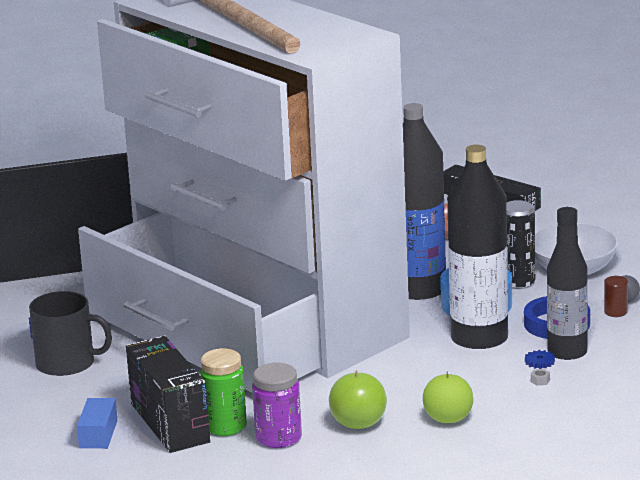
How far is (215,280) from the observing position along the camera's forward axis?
366.7 cm

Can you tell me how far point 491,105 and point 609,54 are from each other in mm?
347

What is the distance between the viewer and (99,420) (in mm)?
3280

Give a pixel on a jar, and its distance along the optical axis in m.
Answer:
(276, 405), 3.224 m

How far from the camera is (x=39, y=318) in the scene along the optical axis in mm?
3450

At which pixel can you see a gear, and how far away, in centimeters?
(539, 359), 344.3 centimeters

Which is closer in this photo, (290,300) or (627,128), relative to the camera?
(290,300)

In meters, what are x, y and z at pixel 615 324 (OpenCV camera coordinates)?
(0.453, 0.130, 3.550)

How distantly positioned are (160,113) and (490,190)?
0.504 metres

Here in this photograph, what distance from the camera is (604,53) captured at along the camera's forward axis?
4591 millimetres

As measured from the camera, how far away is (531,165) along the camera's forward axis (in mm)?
4110

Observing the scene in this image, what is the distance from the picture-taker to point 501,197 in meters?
3.417

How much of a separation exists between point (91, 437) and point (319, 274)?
407mm

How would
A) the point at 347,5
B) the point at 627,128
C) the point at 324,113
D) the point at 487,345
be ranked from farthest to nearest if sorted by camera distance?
the point at 347,5 > the point at 627,128 > the point at 487,345 > the point at 324,113

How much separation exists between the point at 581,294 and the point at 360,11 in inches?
62.85

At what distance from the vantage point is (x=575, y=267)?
133.69 inches

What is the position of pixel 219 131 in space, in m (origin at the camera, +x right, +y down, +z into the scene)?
(-0.146, -0.157, 3.354)

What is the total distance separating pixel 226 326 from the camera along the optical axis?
3.374 metres

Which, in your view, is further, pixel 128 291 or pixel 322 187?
pixel 128 291
